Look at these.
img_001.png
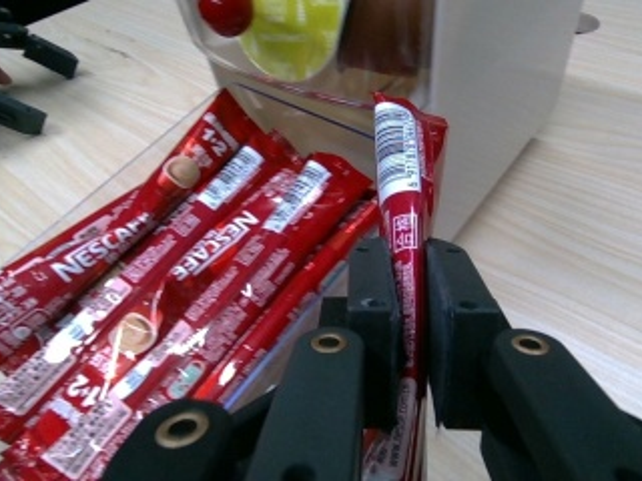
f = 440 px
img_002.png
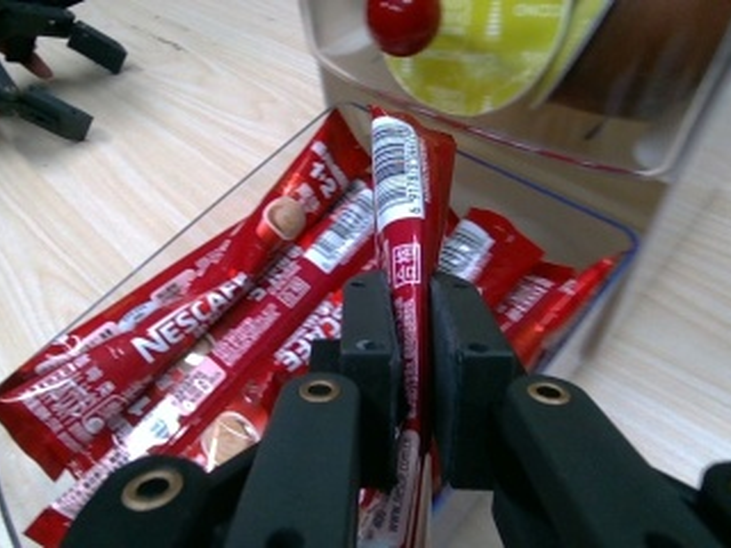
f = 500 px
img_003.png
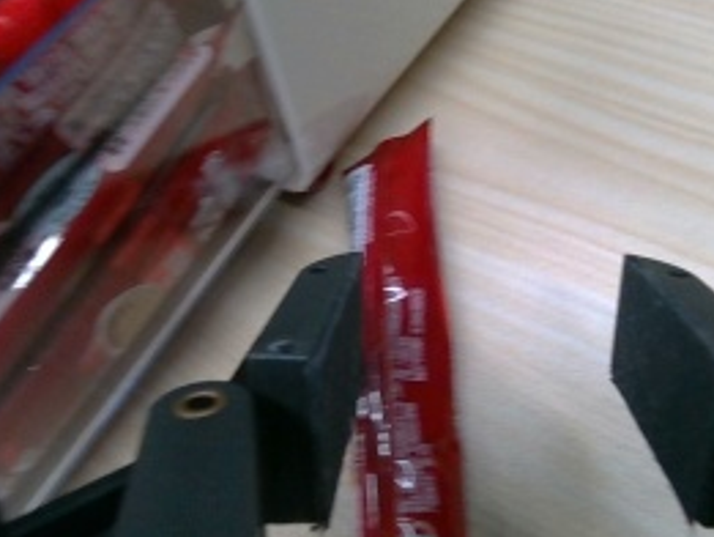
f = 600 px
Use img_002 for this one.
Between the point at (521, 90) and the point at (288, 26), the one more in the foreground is the point at (521, 90).
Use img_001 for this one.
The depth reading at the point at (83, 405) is 14 centimeters.
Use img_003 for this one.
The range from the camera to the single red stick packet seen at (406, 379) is 10 centimeters.
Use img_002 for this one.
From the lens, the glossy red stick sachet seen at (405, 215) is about 11 centimeters away.
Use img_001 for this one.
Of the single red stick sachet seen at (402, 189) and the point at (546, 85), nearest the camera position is the single red stick sachet seen at (402, 189).
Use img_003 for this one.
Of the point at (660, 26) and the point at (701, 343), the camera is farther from the point at (660, 26).
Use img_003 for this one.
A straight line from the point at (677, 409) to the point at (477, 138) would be 10 centimeters long.
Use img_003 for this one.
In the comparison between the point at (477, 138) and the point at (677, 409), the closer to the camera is the point at (677, 409).
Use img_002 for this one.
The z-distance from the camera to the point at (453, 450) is 7 centimeters.
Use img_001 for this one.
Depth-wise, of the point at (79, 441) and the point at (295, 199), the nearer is the point at (79, 441).
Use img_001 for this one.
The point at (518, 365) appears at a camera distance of 6 centimeters.
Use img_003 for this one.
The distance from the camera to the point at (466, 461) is 12 centimeters.
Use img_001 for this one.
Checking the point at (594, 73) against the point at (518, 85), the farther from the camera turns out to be the point at (594, 73).
